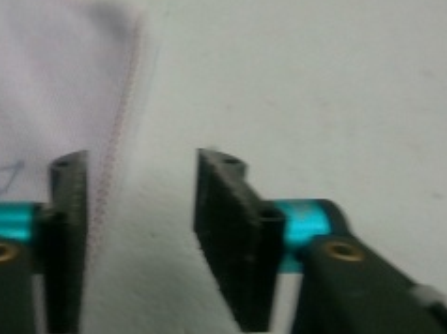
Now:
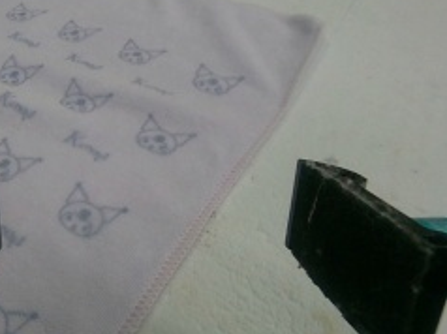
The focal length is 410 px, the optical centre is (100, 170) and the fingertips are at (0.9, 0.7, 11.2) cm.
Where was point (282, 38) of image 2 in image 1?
[85, 52]
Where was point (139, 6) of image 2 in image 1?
out of view
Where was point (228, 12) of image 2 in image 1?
out of view
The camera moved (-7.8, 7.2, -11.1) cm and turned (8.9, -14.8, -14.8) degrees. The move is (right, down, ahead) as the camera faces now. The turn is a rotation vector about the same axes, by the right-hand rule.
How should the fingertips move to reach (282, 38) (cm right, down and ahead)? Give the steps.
In image 1: (85, 52)
Lens distortion: small
With the camera's turn undone = (85, 52) rotated by (-8.9, 14.8, 14.8) degrees = (213, 129)
Parallax in y = 129 - 38 = 91 px
Pixels from centre = 129 - 170 = -41 px
Depth = (focal length * move down - pixels from centre * move ahead) / parallax = (410 * 7.2 - (-41) * (-11.1)) / 91 = (2952 - 455.1) / 91 = 2496.9 / 91 = 27.4 cm
Right of the camera = (x - centre x) * depth / focal length = (282 - 100) * 27.4 / 410 = 12.2 cm
Down from the camera = (y - centre y) * depth / focal length = (38 - 170) * 27.4 / 410 = -8.8 cm
Offset = (right, down, depth) - fingertips = (12.2, -8.8, 27.4) - (0.9, 0.7, 11.2) = (11.3, -9.5, 16.2) cm
Between the fingers? no
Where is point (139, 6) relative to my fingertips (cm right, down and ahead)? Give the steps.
In image 1: out of view, so can't triangulate
Estimated depth: about 31.1 cm
Right of the camera = (x - centre x) * depth / focal length = (139 - 100) * 31.1 / 410 = 3.0 cm
Down from the camera = (y - centre y) * depth / focal length = (6 - 170) * 31.1 / 410 = -12.4 cm
Offset = (right, down, depth) - fingertips = (3.0, -12.4, 31.1) - (0.9, 0.7, 11.2) = (2.1, -13.1, 19.9) cm
Between the fingers? no
